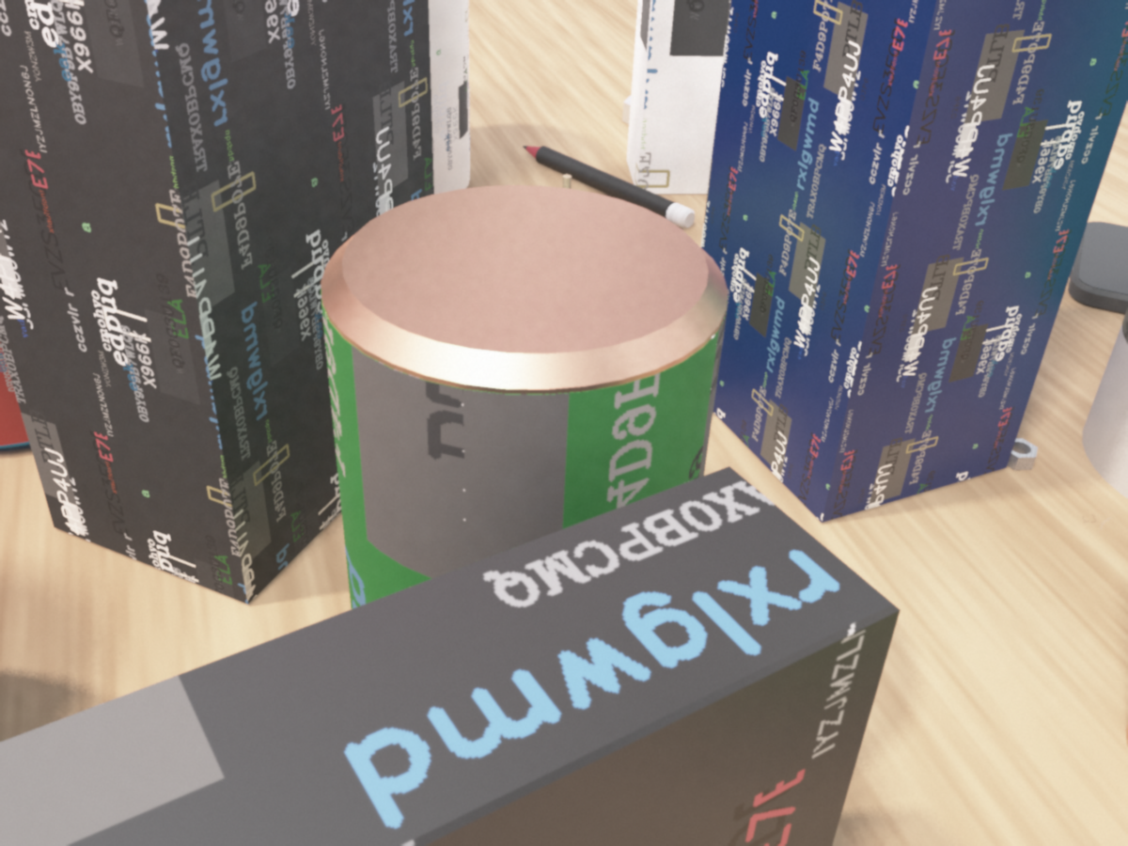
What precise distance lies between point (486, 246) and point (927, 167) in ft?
0.38

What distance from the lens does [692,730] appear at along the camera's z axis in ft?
0.47

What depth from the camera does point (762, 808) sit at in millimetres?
165

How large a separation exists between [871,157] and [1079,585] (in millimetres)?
130

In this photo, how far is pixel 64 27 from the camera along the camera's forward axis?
211mm

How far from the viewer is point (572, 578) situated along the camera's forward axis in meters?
0.16

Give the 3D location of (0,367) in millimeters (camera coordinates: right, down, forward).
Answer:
(-156, -15, 313)

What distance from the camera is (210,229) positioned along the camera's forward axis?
0.760 ft

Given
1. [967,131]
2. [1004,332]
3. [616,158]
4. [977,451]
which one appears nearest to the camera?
[967,131]

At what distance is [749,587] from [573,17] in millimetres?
635

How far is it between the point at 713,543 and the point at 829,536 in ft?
0.53

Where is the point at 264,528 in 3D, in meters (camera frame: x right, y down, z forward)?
(-0.074, 0.026, 0.281)

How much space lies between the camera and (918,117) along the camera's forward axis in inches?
9.93

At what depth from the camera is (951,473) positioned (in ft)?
1.09

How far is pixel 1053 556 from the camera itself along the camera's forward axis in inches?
12.28

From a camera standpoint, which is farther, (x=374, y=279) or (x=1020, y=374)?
(x=1020, y=374)
